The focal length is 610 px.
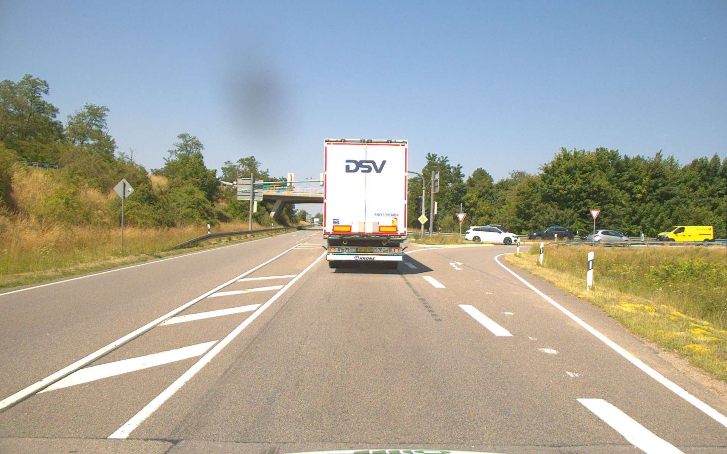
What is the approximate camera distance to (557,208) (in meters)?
69.8

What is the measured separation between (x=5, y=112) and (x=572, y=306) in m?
78.5

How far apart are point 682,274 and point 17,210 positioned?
27.9 m

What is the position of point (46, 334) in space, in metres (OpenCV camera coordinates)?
(-4.36, 1.43, 8.27)

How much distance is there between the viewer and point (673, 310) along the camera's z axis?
39.6 feet

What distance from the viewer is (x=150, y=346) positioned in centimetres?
755

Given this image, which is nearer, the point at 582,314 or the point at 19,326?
the point at 19,326

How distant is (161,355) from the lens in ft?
22.9

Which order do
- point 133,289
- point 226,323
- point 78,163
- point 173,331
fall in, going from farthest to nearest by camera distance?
point 78,163, point 133,289, point 226,323, point 173,331

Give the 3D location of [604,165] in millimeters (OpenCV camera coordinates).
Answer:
(27647, -6453, 72055)

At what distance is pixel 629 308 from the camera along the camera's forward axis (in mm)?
11433

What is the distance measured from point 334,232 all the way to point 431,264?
22.6 ft

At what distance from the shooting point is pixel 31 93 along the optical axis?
7814cm

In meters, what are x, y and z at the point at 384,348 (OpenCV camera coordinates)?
(0.18, 1.47, 7.51)

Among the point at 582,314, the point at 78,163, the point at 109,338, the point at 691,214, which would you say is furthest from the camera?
the point at 691,214

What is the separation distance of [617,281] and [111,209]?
108ft

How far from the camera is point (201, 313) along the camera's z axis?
10166 millimetres

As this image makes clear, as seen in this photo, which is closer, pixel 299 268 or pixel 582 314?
pixel 582 314

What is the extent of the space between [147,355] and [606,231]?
54324 mm

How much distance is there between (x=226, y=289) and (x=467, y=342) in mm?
7277

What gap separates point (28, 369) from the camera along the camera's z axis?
627 centimetres

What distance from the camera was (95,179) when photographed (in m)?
43.5

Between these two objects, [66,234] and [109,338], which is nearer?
[109,338]
